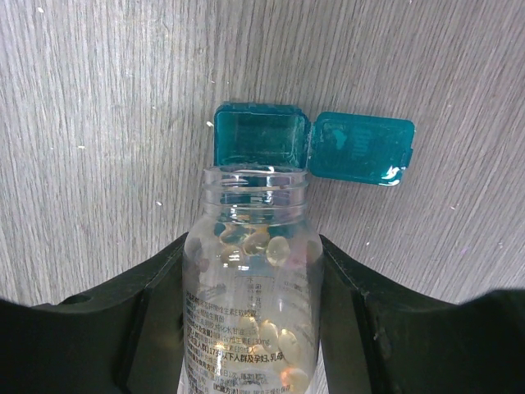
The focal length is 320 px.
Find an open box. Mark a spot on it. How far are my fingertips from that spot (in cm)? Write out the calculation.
Where the fingertips would meet: at (253, 239), depth ~ 14.9 cm
Open box: at (261, 139), depth ~ 13.3 cm
Forward = object depth - fingertip depth = 13.3 - 14.9 = -1.6 cm
Right of the fingertips ~ 0.3 cm
Down from the fingertips ~ -4.3 cm
Distance = sqrt(forward**2 + right**2 + down**2) = sqrt((-1.6)**2 + 0.3**2 + (-4.3)**2) = 4.6 cm
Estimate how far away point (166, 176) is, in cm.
16.0
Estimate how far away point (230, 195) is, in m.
0.099
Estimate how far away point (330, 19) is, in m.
0.134
